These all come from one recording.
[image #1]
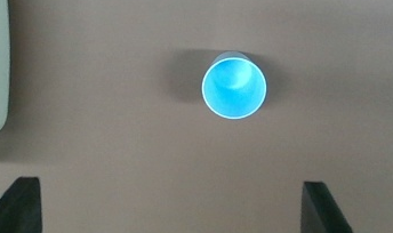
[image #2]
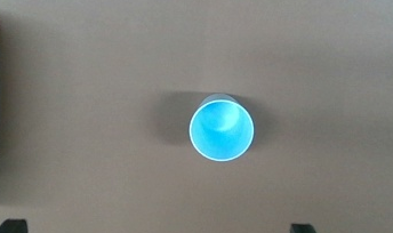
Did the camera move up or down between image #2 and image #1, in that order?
down
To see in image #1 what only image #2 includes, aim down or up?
up
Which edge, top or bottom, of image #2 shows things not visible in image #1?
top
